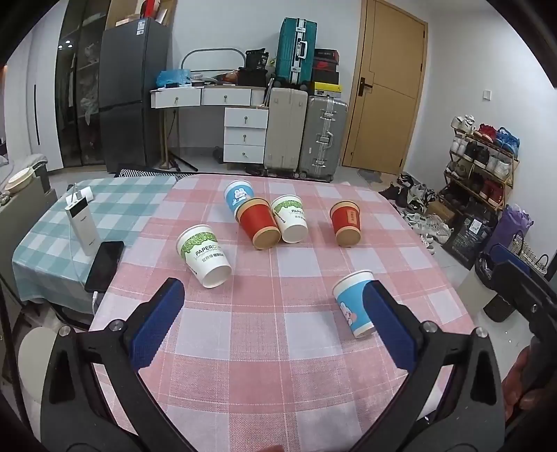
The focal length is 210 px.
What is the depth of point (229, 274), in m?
0.330
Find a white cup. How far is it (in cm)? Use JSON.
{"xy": [198, 247], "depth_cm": 31.0}
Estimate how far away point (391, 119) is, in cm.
210.8
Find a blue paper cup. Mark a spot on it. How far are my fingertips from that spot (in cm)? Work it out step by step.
Where the fingertips would meet: pixel (272, 274), depth ≈ 13.1 cm
Blue paper cup: pixel (238, 192), depth ≈ 46.9 cm
Ahead = object depth − fingertip depth = 46.9 − 13.1 = 33.8 cm
Right of the fingertips ≈ -7.6 cm
Down from the fingertips ≈ -9.3 cm
Straight-line distance = √(ahead² + right² + down²) = √(33.8² + (-7.6)² + (-9.3)²) = 35.9 cm
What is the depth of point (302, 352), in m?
0.245
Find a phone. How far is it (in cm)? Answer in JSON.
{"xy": [105, 264], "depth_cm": 39.3}
